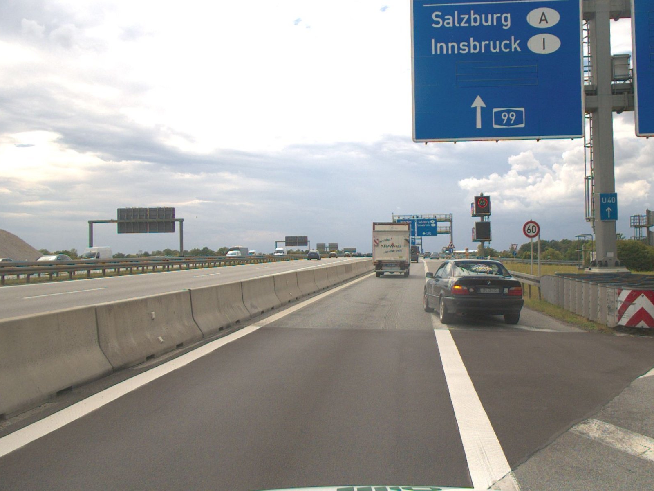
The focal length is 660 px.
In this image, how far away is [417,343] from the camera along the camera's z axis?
11.1 metres

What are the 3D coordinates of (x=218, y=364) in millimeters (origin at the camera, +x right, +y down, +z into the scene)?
(-1461, 1521, 8944)

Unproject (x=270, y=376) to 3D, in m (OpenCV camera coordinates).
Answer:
(-0.70, 1.55, 8.22)

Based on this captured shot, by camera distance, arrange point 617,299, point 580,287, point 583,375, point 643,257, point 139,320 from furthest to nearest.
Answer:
point 643,257 > point 580,287 > point 617,299 > point 139,320 > point 583,375

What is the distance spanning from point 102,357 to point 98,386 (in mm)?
609

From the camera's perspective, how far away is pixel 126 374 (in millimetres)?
8255

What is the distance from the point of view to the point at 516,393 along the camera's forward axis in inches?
277

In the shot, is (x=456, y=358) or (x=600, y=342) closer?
(x=456, y=358)

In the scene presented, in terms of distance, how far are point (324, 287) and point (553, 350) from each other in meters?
16.9

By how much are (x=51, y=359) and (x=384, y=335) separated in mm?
6355

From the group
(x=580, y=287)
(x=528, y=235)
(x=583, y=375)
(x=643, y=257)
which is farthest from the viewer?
(x=643, y=257)

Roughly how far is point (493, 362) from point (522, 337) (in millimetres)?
2822

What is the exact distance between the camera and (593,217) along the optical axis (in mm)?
23004

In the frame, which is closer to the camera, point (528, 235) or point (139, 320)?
point (139, 320)

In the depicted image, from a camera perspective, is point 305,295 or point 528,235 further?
point 528,235

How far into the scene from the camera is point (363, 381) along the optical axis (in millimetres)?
7907

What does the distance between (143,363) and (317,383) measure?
265 cm

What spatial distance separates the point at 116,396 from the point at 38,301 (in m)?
14.8

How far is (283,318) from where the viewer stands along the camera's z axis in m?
15.1

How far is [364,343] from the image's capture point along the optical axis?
435 inches

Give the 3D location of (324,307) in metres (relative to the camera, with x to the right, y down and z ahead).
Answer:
(-0.05, 1.61, 18.10)

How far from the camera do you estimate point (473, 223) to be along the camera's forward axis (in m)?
60.2

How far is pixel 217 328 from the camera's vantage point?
12484mm
